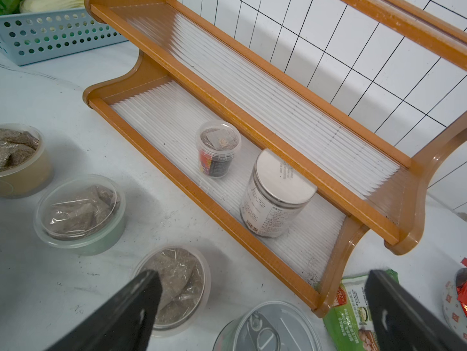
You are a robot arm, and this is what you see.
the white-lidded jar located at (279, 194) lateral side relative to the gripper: right
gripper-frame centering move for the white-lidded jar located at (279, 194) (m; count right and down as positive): [0.015, 0.059]
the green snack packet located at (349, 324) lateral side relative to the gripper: right
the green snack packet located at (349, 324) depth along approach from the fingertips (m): 0.103
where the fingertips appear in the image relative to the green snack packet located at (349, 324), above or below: above
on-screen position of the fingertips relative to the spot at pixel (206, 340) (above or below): above
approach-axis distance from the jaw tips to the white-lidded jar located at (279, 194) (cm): 14.5
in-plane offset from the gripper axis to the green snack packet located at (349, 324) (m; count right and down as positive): [0.112, 0.224]
